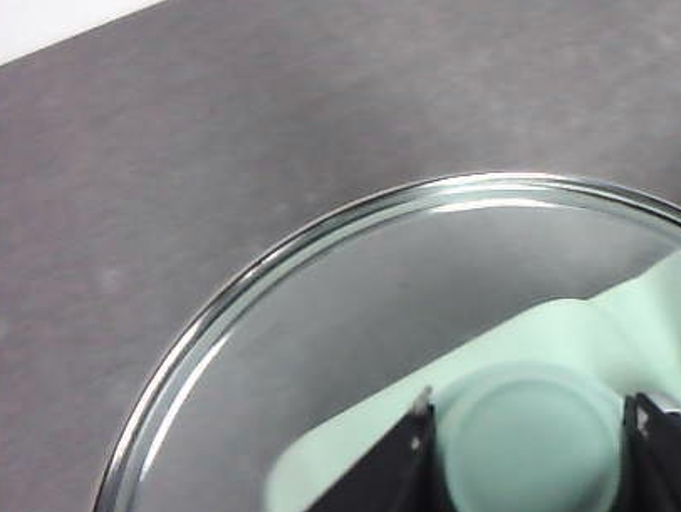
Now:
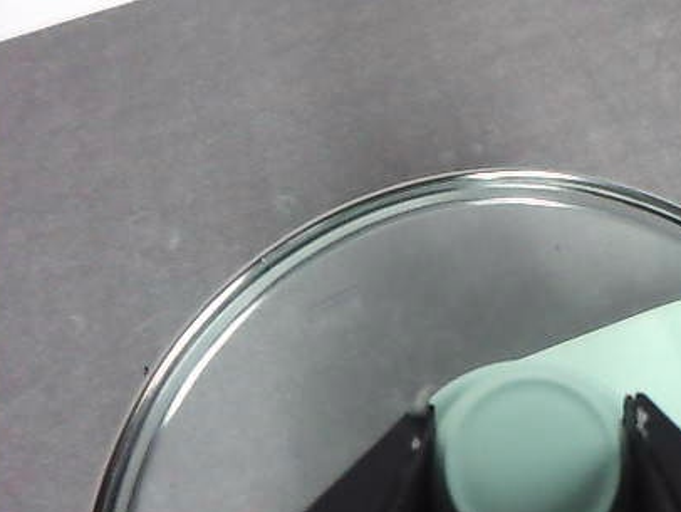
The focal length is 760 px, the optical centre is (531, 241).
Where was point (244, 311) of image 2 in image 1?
moved
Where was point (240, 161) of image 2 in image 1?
[60, 245]
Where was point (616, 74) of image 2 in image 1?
[446, 109]
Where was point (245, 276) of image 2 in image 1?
moved
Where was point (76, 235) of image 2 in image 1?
out of view
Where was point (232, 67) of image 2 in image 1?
[47, 147]
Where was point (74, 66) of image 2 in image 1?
out of view
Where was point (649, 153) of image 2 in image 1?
hidden
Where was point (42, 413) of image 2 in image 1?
out of view
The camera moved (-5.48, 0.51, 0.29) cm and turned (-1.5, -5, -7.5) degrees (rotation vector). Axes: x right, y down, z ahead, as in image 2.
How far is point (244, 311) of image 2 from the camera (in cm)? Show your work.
In image 1: it moved, so can't triangulate
Depth by eye: about 15.2 cm
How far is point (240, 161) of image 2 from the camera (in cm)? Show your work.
In image 1: (60, 245)
Lens distortion: small
Without the rotation = (60, 245) rotated by (1.5, 5, 7.5) degrees = (151, 171)
Disparity in x = 151 - 240 = -89 px
Pixels from centre = 151 - 531 = -380 px
Depth = (focal length * move right - pixels from centre * move ahead) / disparity = (760 * (-5.48) - (-380) * 0.29) / (-89) = (-4164.8 - (-110.2)) / (-89) = -4054.6 / (-89) = 45.6 cm
